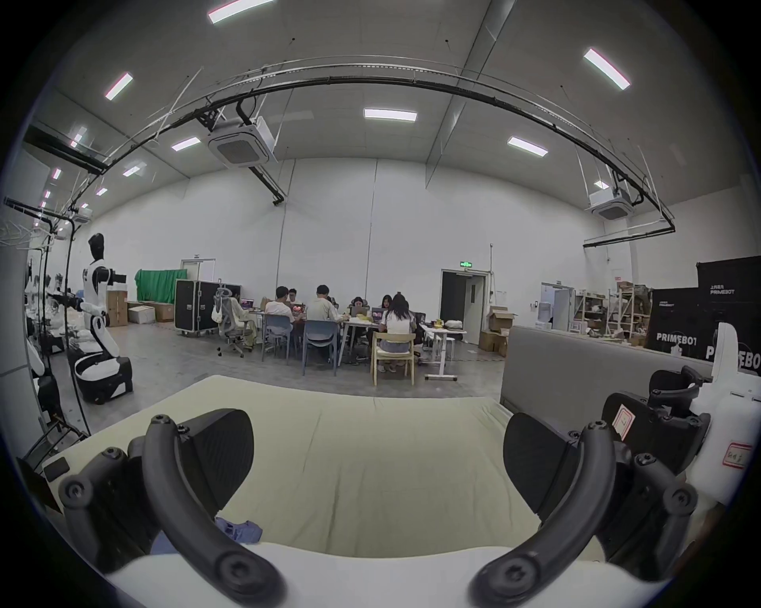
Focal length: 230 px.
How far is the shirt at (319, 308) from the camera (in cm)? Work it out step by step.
Physical size ≈ 44.1 cm
Edge pixels: (306, 308), (336, 310)
Size in pixels = √((336 - 306)² + (310 - 308)²) = 30 px
Distance from the camera = focal length × physical size / size in pixels = 230 × 44.1 / 30 = 338.1 cm
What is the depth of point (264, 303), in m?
4.124
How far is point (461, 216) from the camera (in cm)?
618.8
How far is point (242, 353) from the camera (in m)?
3.338
